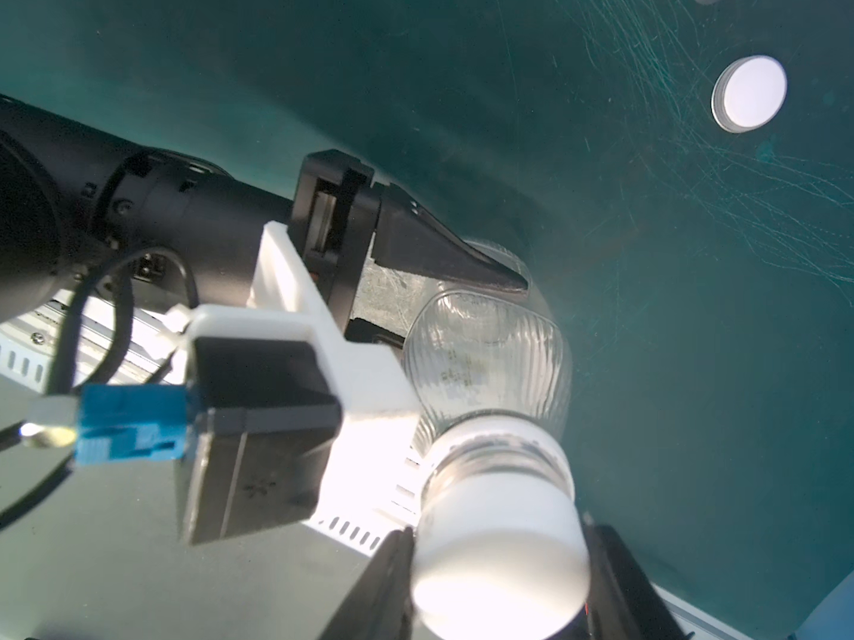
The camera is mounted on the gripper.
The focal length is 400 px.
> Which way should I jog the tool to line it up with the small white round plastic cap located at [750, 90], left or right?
Right
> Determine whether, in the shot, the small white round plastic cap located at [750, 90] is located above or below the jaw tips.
Above
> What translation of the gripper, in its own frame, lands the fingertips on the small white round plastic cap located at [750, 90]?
160 mm to the right, then 98 mm up, then 229 mm forward
